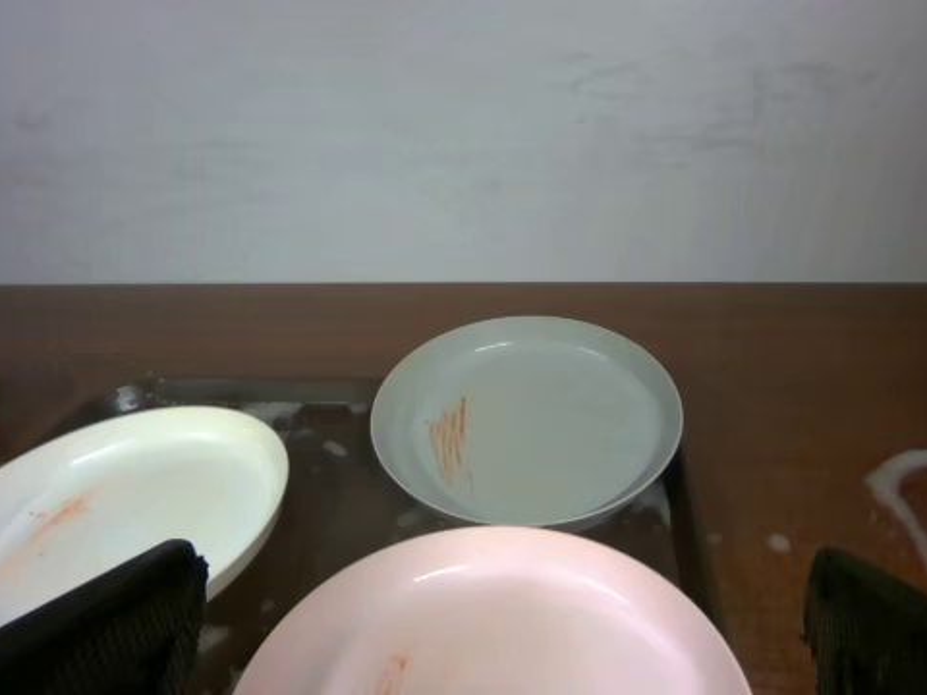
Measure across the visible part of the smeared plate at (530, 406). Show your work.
True span ≈ 18.9 cm
Edge pixels: (371, 415), (680, 426)
Apparent span = √((680 - 371)² + (426 - 415)²) = 309 px
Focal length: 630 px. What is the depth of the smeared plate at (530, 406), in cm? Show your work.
Depth = focal length · true span / apparent span = 630 · 18.9 / 309 = 38.5 cm
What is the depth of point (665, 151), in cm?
55.8
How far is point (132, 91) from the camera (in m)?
0.579
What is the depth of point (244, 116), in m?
0.580
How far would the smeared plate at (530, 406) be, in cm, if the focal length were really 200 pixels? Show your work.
Depth = focal length · true span / apparent span = 200 · 18.9 / 309 = 12.2 cm
